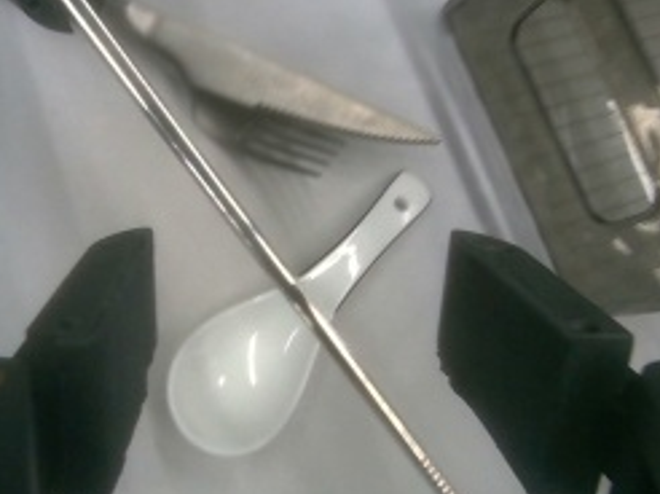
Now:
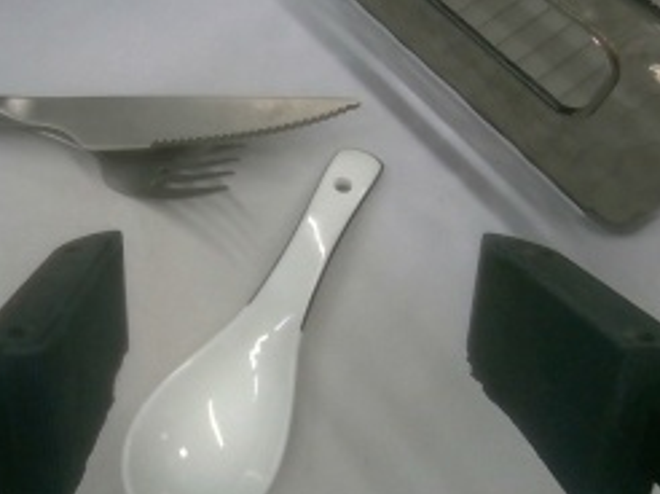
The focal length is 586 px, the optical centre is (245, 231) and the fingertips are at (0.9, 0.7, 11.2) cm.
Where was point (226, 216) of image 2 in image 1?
[293, 191]
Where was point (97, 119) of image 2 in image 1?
[213, 62]
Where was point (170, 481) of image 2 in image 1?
[207, 404]
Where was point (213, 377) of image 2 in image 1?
[255, 326]
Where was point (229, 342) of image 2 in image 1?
[272, 303]
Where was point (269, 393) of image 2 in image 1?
[297, 352]
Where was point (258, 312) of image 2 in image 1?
[305, 287]
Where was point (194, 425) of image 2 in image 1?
[233, 360]
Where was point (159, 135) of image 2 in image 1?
[264, 100]
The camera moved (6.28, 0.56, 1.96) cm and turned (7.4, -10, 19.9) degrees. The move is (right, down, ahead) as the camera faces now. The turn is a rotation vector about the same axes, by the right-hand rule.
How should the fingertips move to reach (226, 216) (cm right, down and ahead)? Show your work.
In image 1: (293, 191)
Lens distortion: small
Without the rotation = (293, 191) rotated by (-7.4, 10, -19.9) degrees = (392, 233)
Shift in x = 392 - 226 = 166 px
Pixels from centre = 392 - 245 = 147 px
Depth = (focal length · move right - pixels from centre · move ahead) / shift = (586 · 6.28 - 147 · 1.96) / 166 = (3680.08 - 288.12) / 166 = 3391.96 / 166 = 20.4 cm
Right of the camera = (x - centre x) · depth / focal length = (226 - 245) · 20.4 / 586 = -0.7 cm
Down from the camera = (y - centre y) · depth / focal length = (216 - 231) · 20.4 / 586 = -0.5 cm
From the fingertips = (right, down, depth) - fingertips = (-0.7, -0.5, 20.4) - (0.9, 0.7, 11.2) = (-1.6, -1.2, 9.2) cm
Would closing now pinch that exact spot? no
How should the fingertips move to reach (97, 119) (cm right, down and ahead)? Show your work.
In image 1: (213, 62)
Lens distortion: small
Without the rotation = (213, 62) rotated by (-7.4, 10, -19.9) degrees = (272, 143)
Shift in x = 272 - 97 = 175 px
Pixels from centre = 272 - 245 = 27 px
Depth = (focal length · move right - pixels from centre · move ahead) / shift = (586 · 6.28 - 27 · 1.96) / 175 = (3680.08 - 52.92) / 175 = 3627.16 / 175 = 20.7 cm
Right of the camera = (x - centre x) · depth / focal length = (97 - 245) · 20.7 / 586 = -5.2 cm
Down from the camera = (y - centre y) · depth / focal length = (119 - 231) · 20.7 / 586 = -4.0 cm
From the fingertips = (right, down, depth) - fingertips = (-5.2, -4.0, 20.7) - (0.9, 0.7, 11.2) = (-6.1, -4.7, 9.5) cm
Would closing now pinch that exact spot? no
